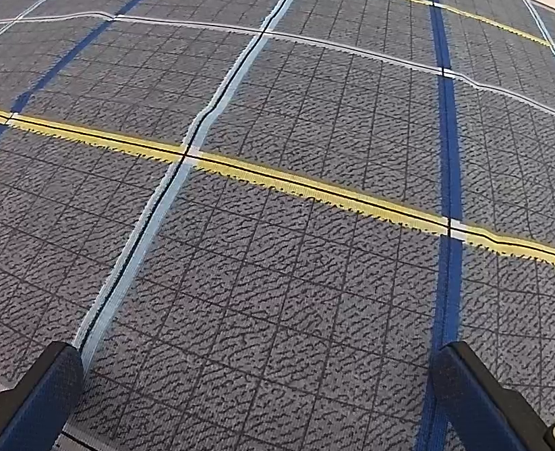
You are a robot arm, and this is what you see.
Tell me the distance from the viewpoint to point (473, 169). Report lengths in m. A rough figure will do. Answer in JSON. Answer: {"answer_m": 0.16}
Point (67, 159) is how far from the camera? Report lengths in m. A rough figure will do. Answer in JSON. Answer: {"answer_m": 0.16}
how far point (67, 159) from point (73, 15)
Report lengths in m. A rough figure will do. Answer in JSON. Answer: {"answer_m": 0.16}
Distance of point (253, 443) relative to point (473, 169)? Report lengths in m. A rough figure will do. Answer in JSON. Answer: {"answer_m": 0.14}
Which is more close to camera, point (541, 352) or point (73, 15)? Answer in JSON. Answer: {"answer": "point (541, 352)"}
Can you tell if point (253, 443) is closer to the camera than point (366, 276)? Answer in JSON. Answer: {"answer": true}
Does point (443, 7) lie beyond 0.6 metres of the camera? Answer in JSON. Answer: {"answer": false}
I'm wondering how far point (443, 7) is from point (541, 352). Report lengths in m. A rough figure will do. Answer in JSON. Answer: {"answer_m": 0.26}
